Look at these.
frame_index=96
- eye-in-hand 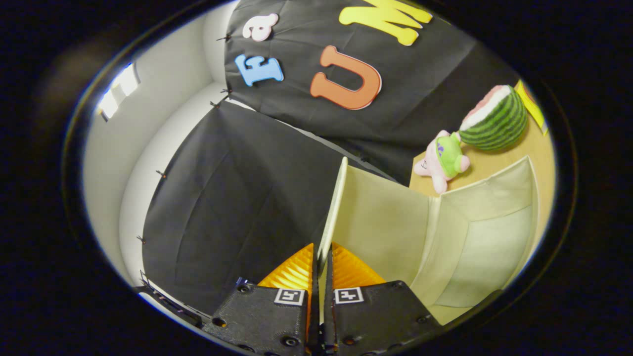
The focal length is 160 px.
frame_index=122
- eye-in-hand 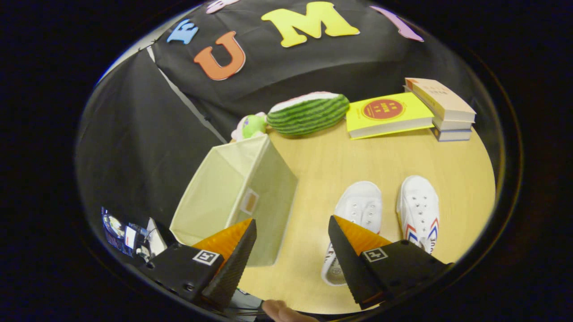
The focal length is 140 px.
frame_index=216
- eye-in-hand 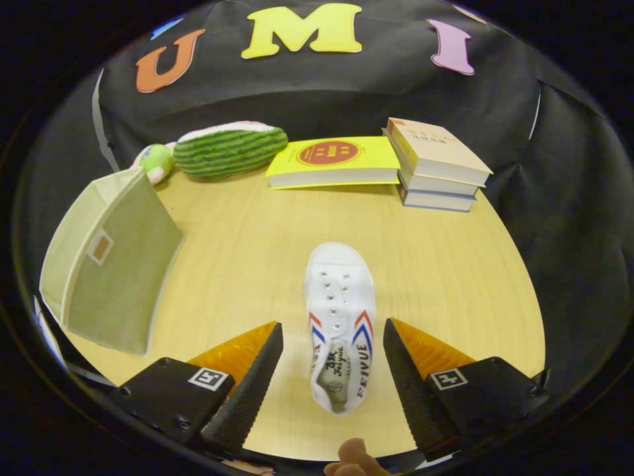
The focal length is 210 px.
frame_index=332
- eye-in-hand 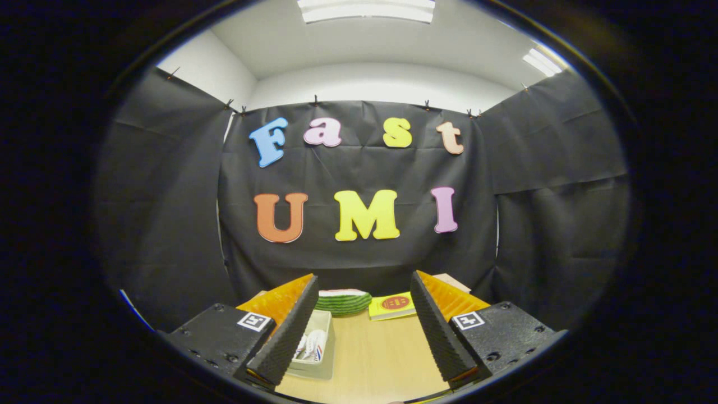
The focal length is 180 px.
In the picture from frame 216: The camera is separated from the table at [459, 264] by 28.9 cm.
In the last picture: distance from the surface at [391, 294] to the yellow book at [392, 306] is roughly 24.4 cm
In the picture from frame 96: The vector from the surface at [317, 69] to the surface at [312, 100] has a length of 19.7 cm.
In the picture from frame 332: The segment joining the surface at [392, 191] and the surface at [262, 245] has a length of 81.7 cm.
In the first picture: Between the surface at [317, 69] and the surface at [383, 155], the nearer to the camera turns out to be the surface at [317, 69].
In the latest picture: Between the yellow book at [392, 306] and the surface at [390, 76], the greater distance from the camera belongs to the surface at [390, 76].
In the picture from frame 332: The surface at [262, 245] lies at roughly 87.1 cm from the camera.
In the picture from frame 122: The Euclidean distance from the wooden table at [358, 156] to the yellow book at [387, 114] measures 18.3 cm.
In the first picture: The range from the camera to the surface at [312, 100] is 69.1 cm.
